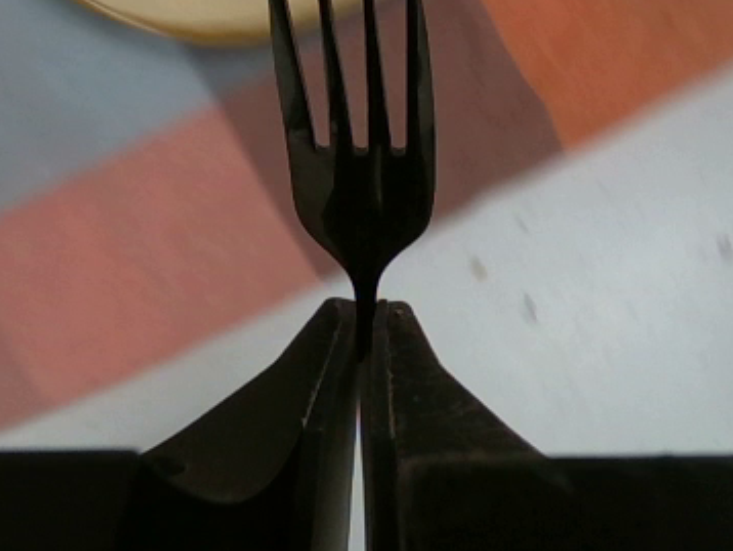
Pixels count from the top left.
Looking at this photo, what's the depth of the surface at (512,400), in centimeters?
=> 32.7 cm
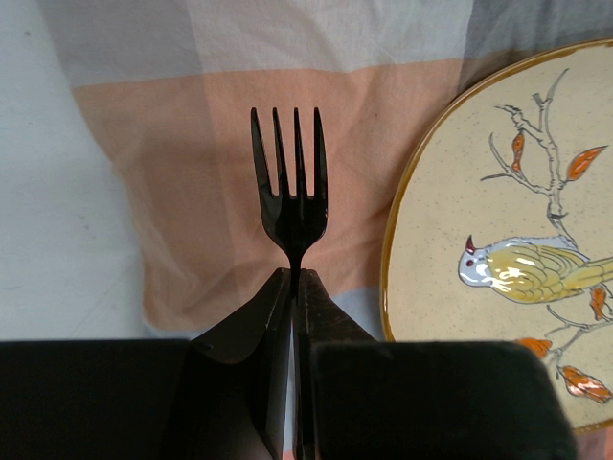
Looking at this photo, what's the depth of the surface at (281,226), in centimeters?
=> 13.3 cm
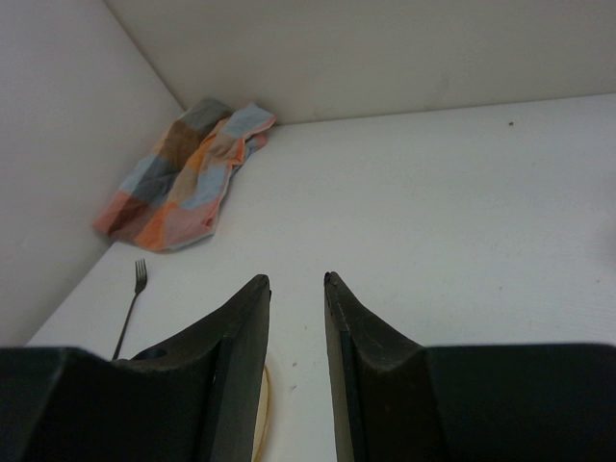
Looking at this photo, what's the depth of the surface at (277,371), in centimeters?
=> 43.3 cm
